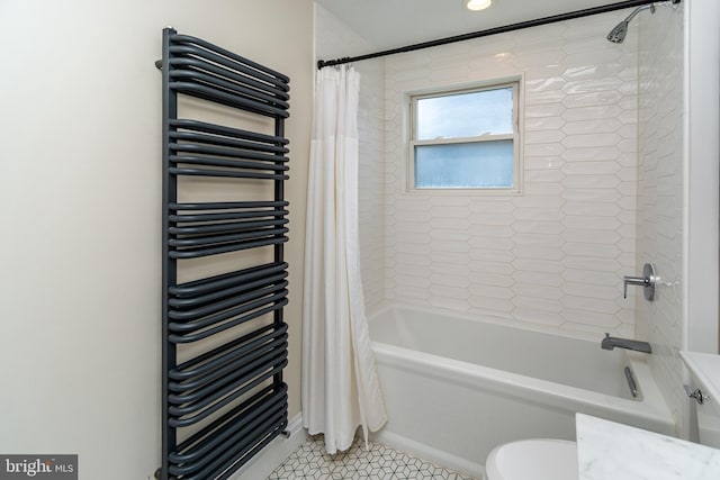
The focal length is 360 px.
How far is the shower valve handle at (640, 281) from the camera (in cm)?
158.2
